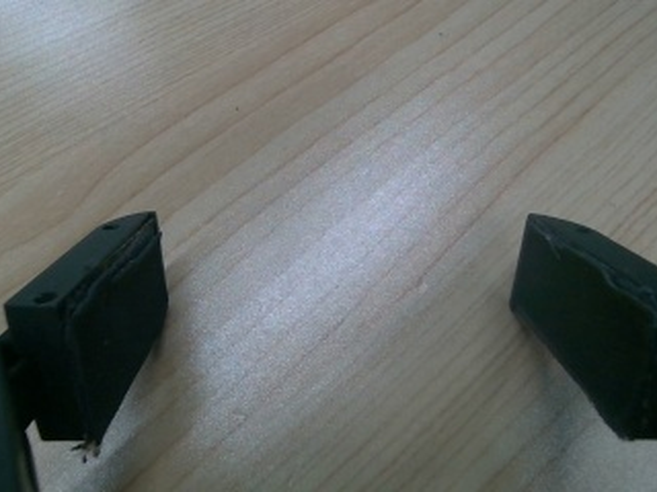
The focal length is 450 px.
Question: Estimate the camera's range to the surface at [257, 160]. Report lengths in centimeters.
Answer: 12 cm

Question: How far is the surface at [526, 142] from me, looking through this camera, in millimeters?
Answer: 127 mm

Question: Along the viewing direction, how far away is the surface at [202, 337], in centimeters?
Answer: 10 cm

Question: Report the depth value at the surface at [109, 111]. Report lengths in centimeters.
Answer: 12 cm

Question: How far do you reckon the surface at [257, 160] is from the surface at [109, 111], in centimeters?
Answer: 5 cm

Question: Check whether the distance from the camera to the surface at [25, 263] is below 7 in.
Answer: yep

